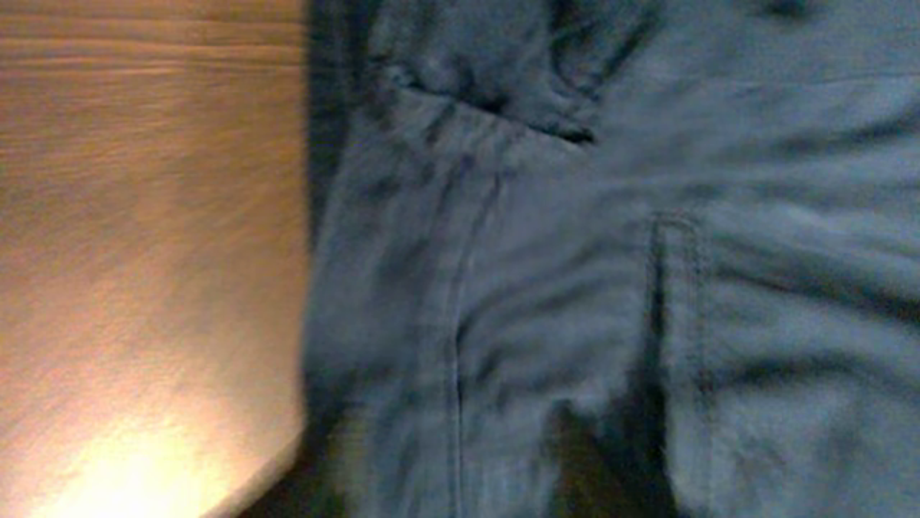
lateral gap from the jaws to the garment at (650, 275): Right 2.5 in.
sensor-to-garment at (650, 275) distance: 6.1 in.
